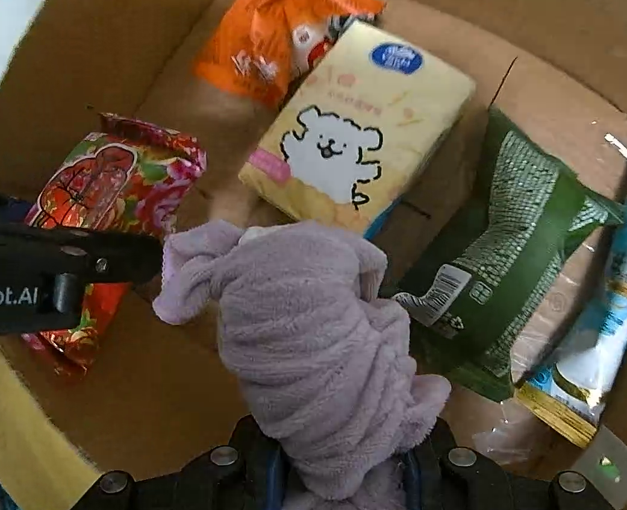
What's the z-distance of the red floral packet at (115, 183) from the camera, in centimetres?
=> 13.7 centimetres
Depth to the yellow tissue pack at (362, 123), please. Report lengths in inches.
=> 5.0 inches
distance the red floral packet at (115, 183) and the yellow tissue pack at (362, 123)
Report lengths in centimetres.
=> 10.1 centimetres
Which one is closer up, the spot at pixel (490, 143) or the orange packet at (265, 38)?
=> the spot at pixel (490, 143)
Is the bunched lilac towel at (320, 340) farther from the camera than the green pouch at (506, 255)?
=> no
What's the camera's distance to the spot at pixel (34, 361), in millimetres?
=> 116 millimetres
